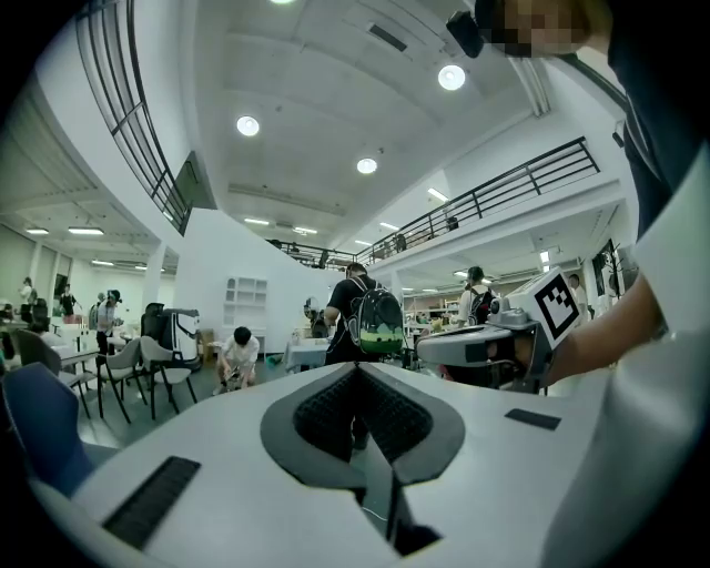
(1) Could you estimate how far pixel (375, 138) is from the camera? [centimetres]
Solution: Approx. 455.3 cm
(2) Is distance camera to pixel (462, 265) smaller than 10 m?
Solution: Yes
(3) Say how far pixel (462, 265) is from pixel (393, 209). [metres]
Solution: Approx. 4.779 m
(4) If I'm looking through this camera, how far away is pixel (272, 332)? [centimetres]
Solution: Approx. 422.0 cm
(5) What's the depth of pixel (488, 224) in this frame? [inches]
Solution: Approx. 116.1 in
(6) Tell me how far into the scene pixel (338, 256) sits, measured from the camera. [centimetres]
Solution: Approx. 851.1 cm
